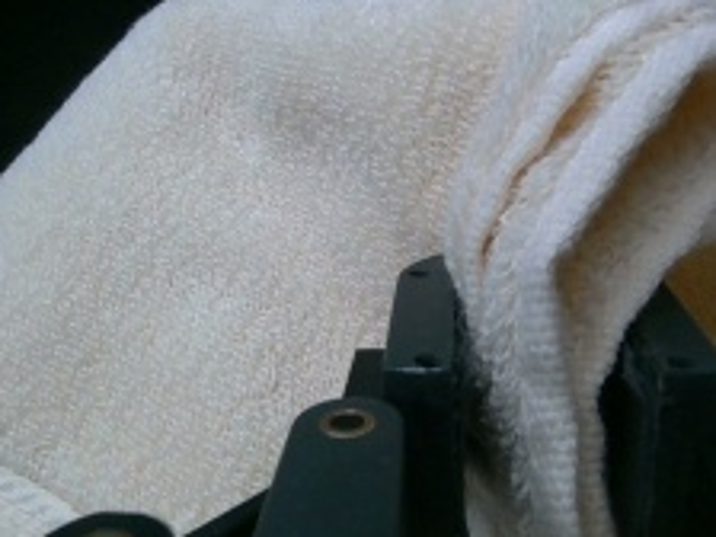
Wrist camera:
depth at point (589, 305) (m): 0.074
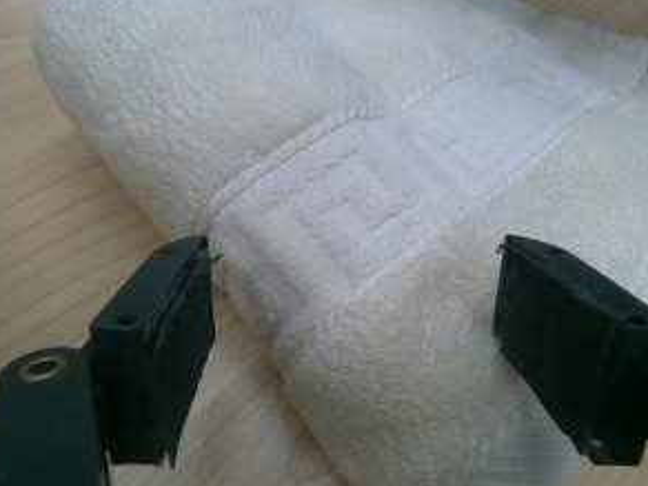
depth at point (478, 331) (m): 0.095
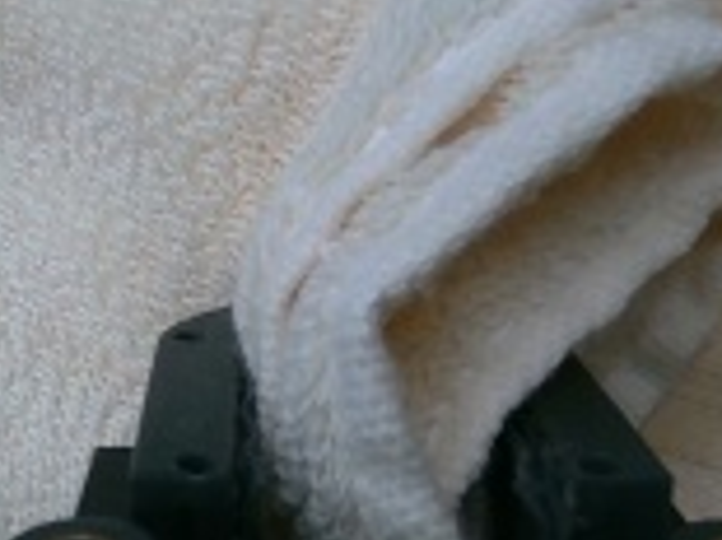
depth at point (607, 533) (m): 0.072
